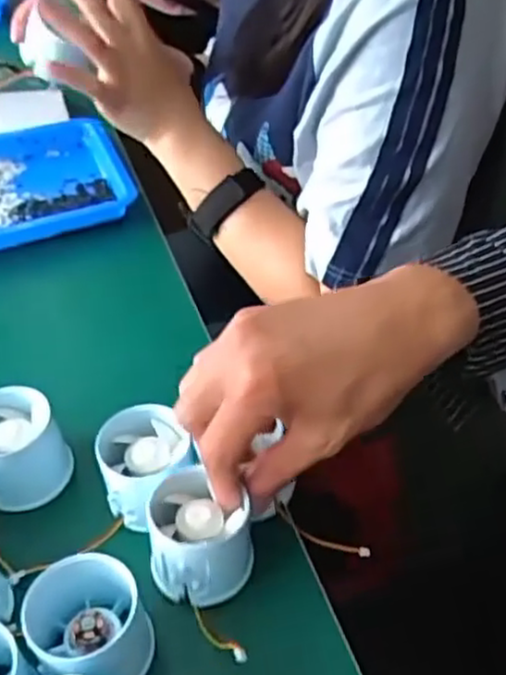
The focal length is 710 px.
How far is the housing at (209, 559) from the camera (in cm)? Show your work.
Opposite edges: (199, 465), (200, 608)
Real span ≈ 7.5 cm
Apparent span = √((200 - 199)² + (608 - 465)²) = 143 px
Depth = focal length × real span / apparent span = 710 × 7.5 / 143 = 37.2 cm
